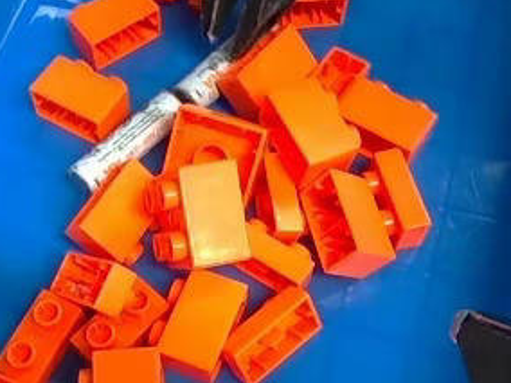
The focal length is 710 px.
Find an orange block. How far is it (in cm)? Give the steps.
Location: (112, 26)
Edges: (76, 44), (153, 2)
Size in pixels = sqrt((153 - 76)^2 + (44 - 2)^2) = 88 px
Actual size: about 3.2 cm
Distance from the camera = focal length * actual size / size in pixels = 710 * 3.2 / 88 = 25.8 cm
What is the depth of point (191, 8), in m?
0.274
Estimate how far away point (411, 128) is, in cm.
23.1
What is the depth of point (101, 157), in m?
0.235
